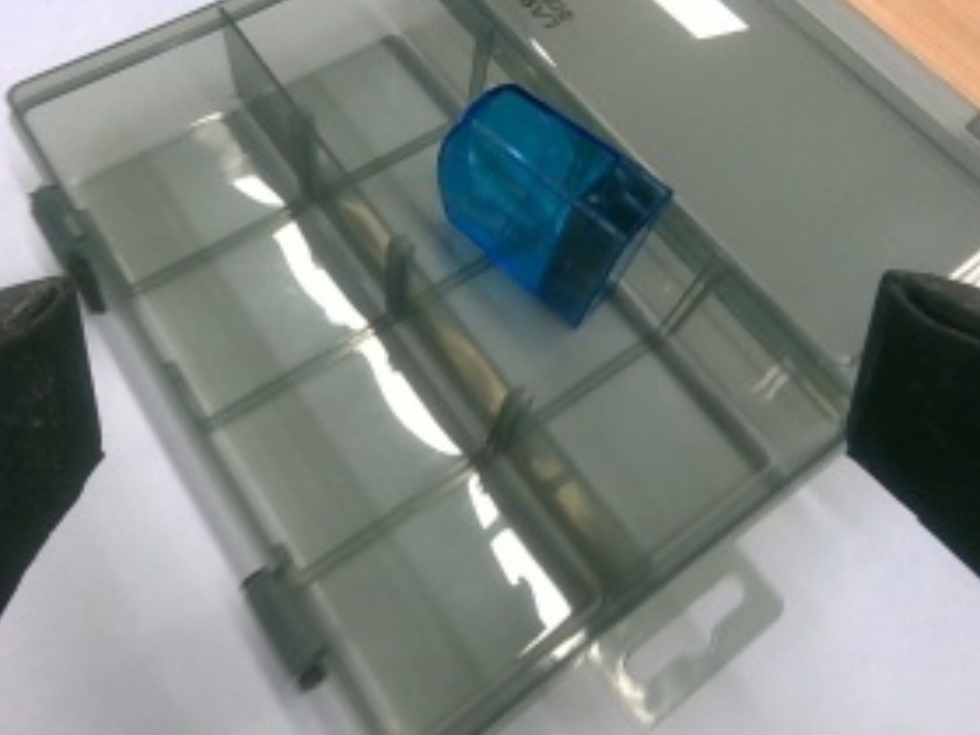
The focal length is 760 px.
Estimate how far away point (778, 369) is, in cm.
21.3
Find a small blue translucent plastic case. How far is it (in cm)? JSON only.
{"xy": [554, 201], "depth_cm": 19.0}
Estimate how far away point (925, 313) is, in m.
0.080
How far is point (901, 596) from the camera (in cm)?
19.7
